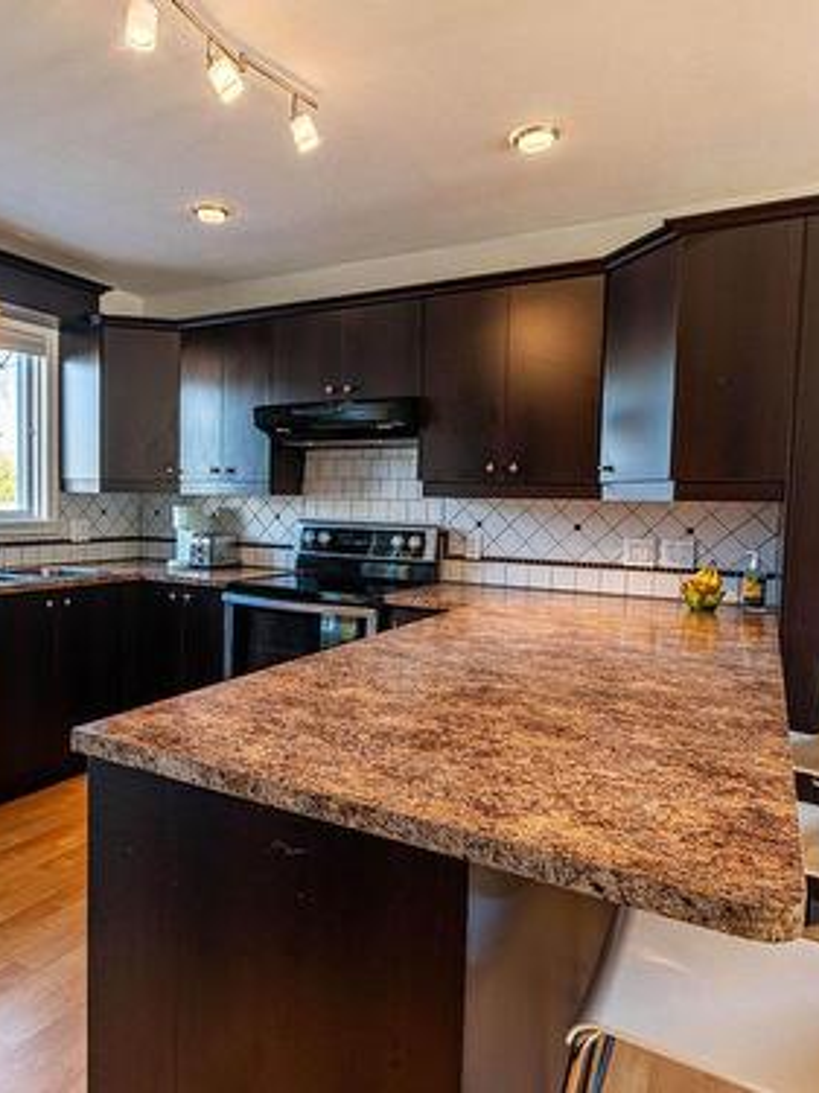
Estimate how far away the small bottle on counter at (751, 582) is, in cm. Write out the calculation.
Endpoints: (753, 549), (753, 607)
Real span ≈ 21.2 cm
Apparent span = 607 − 549 = 58 px
Focal length ≈ 760 px
Distance from the camera = focal length × real span / apparent span = 760 × 21.2 / 58 = 277.8 cm
